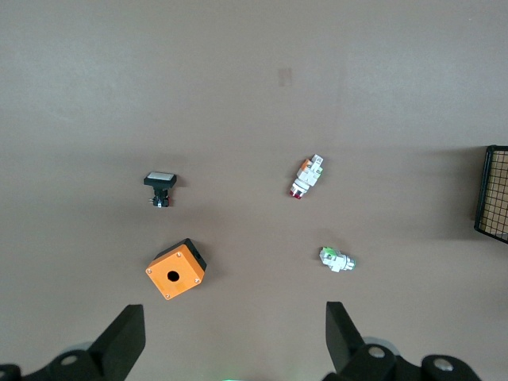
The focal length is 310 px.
Question: Along the tool's pointing axis, how far past the tip is the red button near x=306, y=175? A rough figure will do. Reply in plain English.
Answer: Along the tool axis, the red button near x=306, y=175 sits beyond the tool tip by 373 millimetres.

Question: I'd like to know the vertical offset, gripper frame, from my fingers' line to the red button near x=306, y=175. A rough figure will do. Reply in plain English.
Answer: To line the gripper up with the red button near x=306, y=175 in its own frame, it must move 61 millimetres up.

Question: How far apart sideways are the gripper tips and the red button near x=306, y=175, and in what direction? A rough figure will do. Reply in plain English.
Answer: Compared with the fingertips, the red button near x=306, y=175 sits off to the side by 96 millimetres right.

